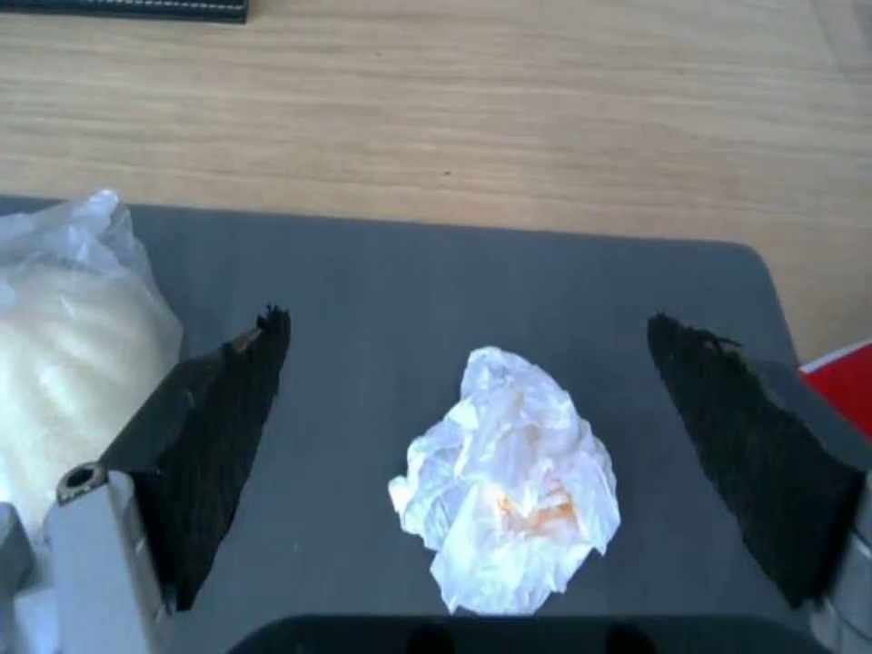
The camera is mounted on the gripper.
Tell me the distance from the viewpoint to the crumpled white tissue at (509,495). Around 0.16 m
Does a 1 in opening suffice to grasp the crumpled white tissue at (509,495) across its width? No
